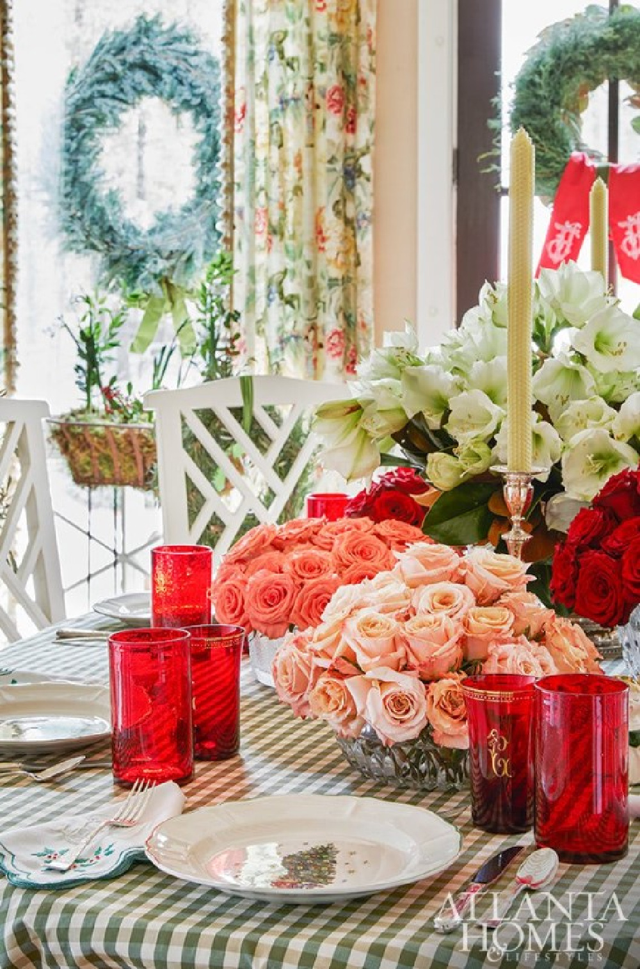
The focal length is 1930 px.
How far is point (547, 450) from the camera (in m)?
1.98
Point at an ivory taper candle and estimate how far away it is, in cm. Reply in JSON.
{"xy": [521, 303], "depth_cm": 180.7}
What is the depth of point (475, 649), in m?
1.65
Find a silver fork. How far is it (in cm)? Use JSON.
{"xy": [115, 821], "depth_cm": 158.9}
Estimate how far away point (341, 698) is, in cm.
164.3
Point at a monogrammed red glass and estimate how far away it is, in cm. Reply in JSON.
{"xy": [583, 767], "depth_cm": 148.8}
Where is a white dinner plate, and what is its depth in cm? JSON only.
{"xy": [305, 847], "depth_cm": 154.7}
